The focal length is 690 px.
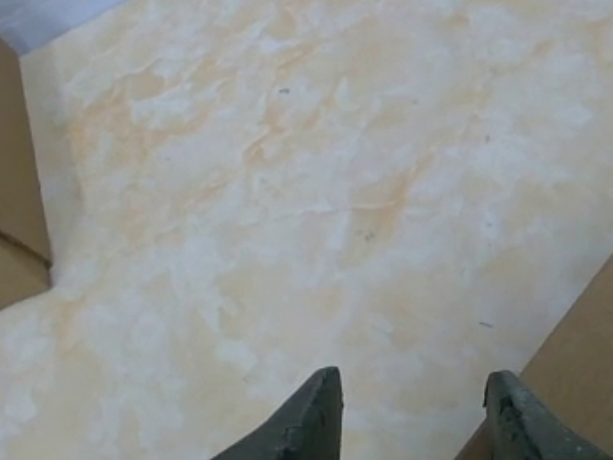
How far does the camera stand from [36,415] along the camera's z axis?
15.73 inches

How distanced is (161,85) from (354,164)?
153mm

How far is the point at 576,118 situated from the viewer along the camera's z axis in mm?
371

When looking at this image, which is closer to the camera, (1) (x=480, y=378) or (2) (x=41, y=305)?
(1) (x=480, y=378)

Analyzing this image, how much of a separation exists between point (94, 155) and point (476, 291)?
0.265 metres

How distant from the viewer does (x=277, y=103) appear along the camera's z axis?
443 millimetres

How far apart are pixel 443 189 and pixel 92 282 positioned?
0.212m

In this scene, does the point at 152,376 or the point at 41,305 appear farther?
the point at 41,305

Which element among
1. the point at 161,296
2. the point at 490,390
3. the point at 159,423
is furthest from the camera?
the point at 161,296

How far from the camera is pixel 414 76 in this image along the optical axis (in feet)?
1.374

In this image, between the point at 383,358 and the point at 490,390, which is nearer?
the point at 490,390

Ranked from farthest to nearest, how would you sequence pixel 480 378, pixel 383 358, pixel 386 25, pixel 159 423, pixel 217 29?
pixel 217 29, pixel 386 25, pixel 159 423, pixel 383 358, pixel 480 378

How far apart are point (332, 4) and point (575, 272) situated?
0.242 metres

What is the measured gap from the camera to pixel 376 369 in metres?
0.346

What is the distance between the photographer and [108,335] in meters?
0.407

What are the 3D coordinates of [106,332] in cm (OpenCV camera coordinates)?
(-11.2, 5.9, 40.9)

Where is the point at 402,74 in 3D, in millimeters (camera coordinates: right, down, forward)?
(59, -93, 422)

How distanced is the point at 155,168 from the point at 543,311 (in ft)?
0.831

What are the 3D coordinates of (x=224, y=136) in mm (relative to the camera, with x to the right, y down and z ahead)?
(-48, -56, 444)

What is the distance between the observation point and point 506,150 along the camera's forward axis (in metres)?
0.377

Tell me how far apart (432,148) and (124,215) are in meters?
0.191

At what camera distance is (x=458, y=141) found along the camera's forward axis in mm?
389

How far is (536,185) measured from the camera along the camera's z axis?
36.2 centimetres
